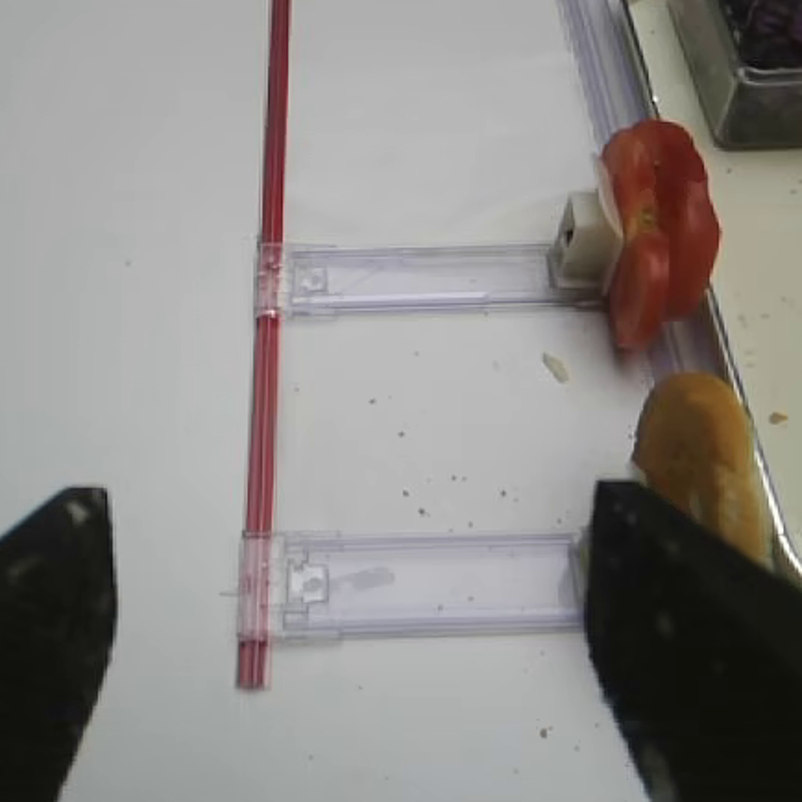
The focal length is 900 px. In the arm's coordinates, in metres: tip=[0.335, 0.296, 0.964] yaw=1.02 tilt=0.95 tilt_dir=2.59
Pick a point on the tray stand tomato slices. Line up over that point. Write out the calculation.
Tray stand tomato slices: at (658, 226)
Going straight down, the gripper lands at: (340, 776)
Offset right in the picture ≈ 0.123 m
Offset up in the picture ≈ 0.185 m
Picture right, in the arm's axes = (cos(yaw), sin(yaw)) = (cos(1.02), sin(1.02)) = (0.523, 0.852)
Picture up, in the arm's axes = (-sin(yaw), cos(yaw)) = (-0.852, 0.523)
Move = offset right * picture right + offset up * picture up = 0.123 * (0.523, 0.852) + 0.185 * (-0.852, 0.523) = (-0.093, 0.202) m
Goal = tip + move = (0.335, 0.296) + (-0.093, 0.202) = (0.242, 0.498) m
Distance to move = sqrt((-0.093)^2 + 0.202^2) = 0.222 m
Already lined up (within 0.02 m)? 0.222 >= 0.02, so no
